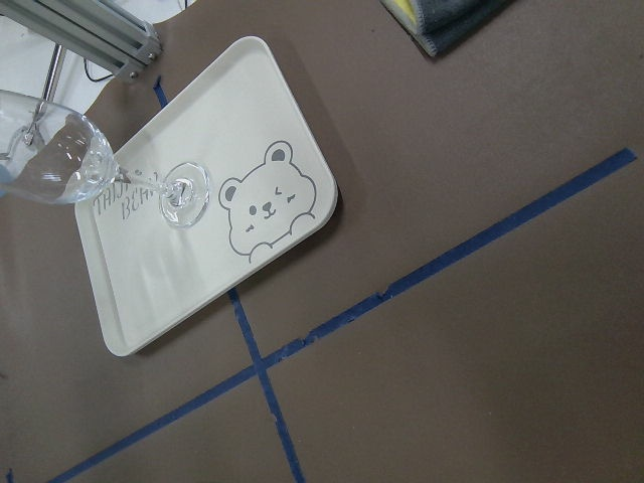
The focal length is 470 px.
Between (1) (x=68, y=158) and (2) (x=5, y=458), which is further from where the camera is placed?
(2) (x=5, y=458)

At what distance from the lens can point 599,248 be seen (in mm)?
295

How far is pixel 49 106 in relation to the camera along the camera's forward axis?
34.4 centimetres

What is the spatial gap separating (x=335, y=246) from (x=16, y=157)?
0.244 meters

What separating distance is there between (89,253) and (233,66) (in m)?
0.268

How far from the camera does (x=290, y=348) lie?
395 mm

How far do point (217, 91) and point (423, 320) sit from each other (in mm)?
313

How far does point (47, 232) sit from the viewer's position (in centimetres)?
60.2

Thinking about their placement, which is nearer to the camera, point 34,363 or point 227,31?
point 227,31

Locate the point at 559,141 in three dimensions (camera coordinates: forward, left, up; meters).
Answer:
(0.316, -0.161, 0.067)

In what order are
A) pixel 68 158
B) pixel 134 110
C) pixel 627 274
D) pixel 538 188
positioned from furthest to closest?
pixel 134 110, pixel 68 158, pixel 538 188, pixel 627 274

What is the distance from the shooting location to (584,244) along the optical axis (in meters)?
0.299

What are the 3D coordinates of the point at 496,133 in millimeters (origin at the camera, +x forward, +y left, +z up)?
(338, -126, 77)

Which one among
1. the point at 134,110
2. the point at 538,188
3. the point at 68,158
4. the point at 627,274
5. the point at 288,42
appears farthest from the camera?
the point at 134,110

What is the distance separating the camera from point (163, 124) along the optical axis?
1.675 ft

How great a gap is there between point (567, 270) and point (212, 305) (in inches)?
11.94

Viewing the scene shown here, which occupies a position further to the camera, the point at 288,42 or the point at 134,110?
the point at 134,110

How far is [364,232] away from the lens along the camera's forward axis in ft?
1.240

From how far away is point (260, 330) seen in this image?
41.4 cm

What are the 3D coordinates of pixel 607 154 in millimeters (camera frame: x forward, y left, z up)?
(300, -184, 55)

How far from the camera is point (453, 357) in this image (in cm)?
32.9

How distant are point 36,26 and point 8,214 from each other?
313 mm

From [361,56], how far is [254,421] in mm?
330
